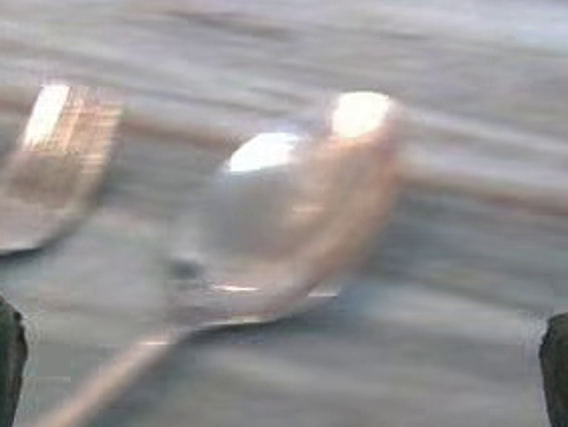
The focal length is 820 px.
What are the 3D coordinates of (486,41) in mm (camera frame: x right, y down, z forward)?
(60, -51, 256)

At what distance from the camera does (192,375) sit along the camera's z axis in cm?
14.4

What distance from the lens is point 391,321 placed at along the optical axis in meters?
0.157

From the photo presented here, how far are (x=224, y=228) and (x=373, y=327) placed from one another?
40 mm

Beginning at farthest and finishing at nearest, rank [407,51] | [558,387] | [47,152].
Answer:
1. [407,51]
2. [47,152]
3. [558,387]

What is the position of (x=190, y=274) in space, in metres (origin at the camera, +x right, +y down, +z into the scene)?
(-0.019, 0.013, 0.165)

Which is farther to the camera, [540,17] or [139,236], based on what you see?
[540,17]

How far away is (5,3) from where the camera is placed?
267 mm

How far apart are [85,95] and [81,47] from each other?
0.098ft

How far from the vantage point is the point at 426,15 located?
270mm

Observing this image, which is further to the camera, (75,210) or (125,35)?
(125,35)

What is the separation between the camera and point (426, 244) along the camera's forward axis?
0.577 feet

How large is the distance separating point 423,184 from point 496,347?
0.171 ft

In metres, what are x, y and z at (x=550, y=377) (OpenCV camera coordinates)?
(0.033, 0.020, 0.101)

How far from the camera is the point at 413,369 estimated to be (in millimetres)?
148

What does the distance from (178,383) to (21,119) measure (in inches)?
3.92

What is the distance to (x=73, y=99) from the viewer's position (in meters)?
0.219

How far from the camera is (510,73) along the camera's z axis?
24.0cm

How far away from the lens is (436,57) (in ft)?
0.808

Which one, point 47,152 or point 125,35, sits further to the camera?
point 125,35

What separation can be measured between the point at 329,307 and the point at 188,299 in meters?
0.028

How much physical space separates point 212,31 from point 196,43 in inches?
0.40

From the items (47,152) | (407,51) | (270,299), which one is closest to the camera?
(270,299)
